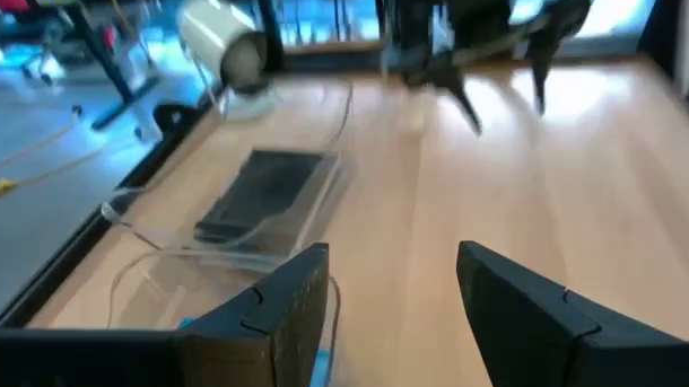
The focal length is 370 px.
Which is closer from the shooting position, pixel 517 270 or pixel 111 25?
pixel 517 270

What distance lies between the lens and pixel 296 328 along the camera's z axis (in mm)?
72

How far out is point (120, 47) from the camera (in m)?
3.101

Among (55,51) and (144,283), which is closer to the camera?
(144,283)

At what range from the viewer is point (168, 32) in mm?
3220

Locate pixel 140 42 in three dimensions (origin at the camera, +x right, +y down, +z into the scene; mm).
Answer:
(-1733, -1287, 3112)

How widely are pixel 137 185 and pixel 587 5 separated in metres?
0.564

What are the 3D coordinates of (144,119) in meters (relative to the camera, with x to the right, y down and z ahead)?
(-1.357, -0.505, 2.482)

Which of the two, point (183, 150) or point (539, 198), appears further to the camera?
point (183, 150)

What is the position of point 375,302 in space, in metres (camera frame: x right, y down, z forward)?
(0.028, 0.100, 0.332)

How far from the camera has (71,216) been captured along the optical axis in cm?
185.0

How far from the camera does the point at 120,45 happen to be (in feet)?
10.165

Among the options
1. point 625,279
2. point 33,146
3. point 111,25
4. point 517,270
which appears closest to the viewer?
point 517,270

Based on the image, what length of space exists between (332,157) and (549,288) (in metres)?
0.435

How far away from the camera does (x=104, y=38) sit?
8.752 feet

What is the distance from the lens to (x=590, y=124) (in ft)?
1.514

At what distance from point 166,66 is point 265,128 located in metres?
3.038

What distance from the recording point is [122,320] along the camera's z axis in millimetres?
360

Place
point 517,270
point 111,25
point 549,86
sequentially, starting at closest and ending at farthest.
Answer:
point 517,270 < point 549,86 < point 111,25

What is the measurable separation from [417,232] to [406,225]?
0.016 metres

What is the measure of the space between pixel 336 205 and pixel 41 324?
0.326 m

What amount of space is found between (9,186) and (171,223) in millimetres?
2409

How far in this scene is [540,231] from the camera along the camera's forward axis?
0.358 metres
